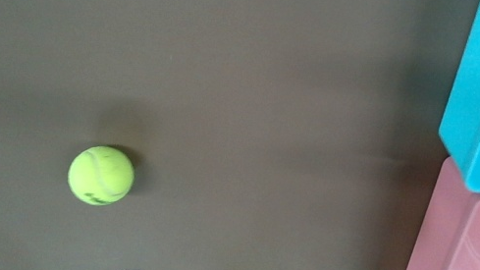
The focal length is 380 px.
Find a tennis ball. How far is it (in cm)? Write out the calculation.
Location: (101, 171)
Edge pixels: (100, 146), (100, 204)
Span in pixels = 204 - 146 = 58 px
Real span ≈ 6.3 cm
Distance from the camera = focal length · real span / span in pixels = 380 · 6.3 / 58 = 41.3 cm
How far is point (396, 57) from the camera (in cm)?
40.1
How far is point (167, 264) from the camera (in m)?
0.525
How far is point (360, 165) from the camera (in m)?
0.457
